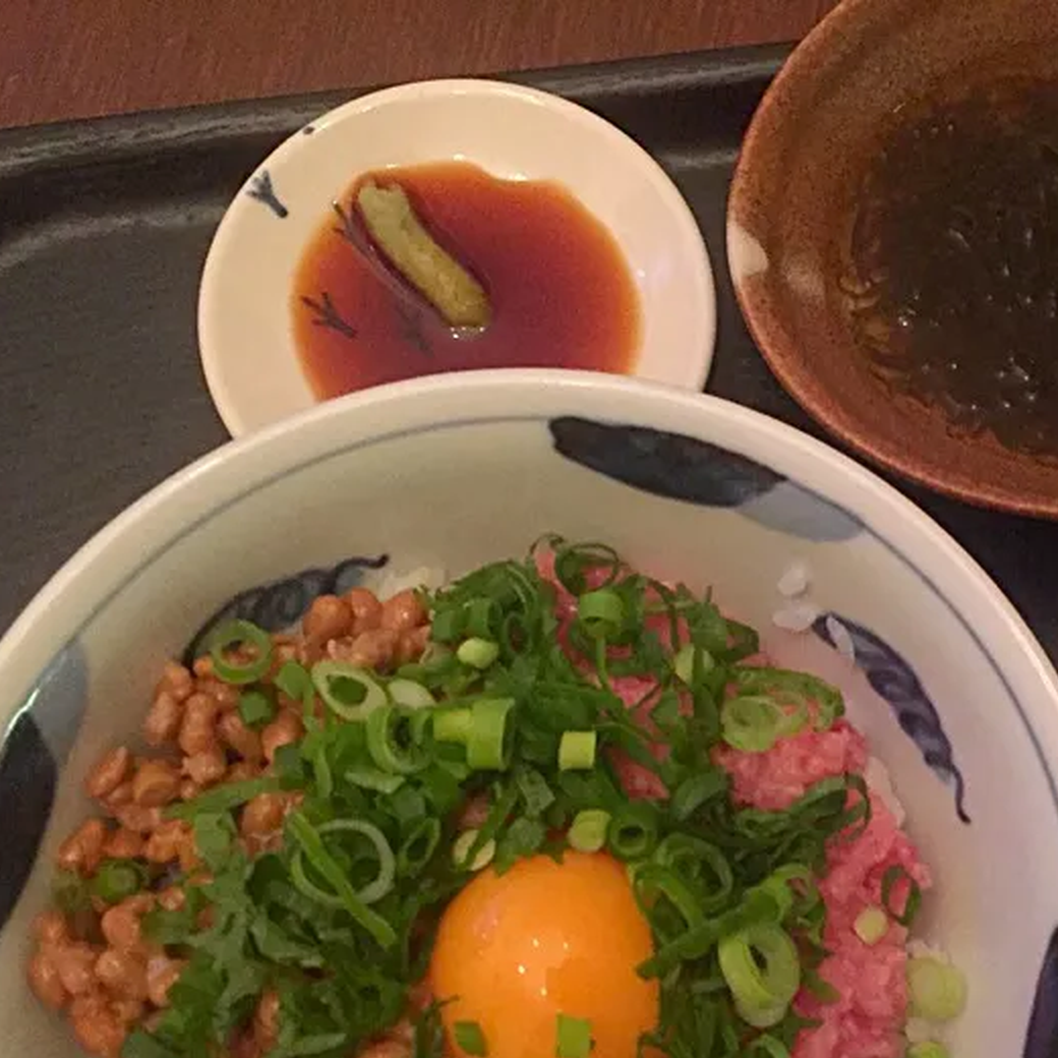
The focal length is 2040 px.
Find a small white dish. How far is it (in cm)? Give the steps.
Pixel: (442, 137)
Edge pixels: (206, 259), (682, 198)
Apparent size = sqrt((682 - 206)^2 + (259 - 198)^2) = 480 px
Physical size: about 8.5 cm
Depth = focal length * physical size / apparent size = 2040 * 8.5 / 480 = 36.1 cm
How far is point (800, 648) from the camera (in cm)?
28.9
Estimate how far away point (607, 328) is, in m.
0.36
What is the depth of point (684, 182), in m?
0.37
